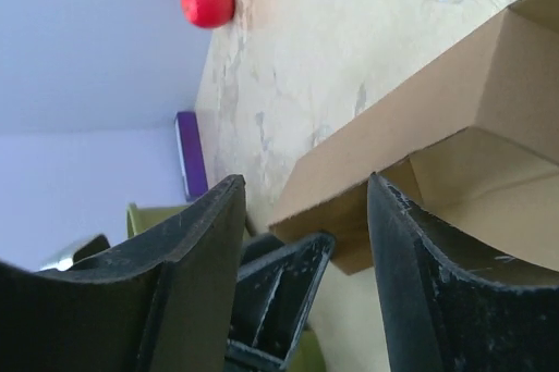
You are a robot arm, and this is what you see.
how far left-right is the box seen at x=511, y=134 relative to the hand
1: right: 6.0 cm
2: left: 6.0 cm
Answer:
1
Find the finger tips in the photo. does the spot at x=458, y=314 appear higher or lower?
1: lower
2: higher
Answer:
1
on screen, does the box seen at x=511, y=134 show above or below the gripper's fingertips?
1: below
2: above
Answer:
2
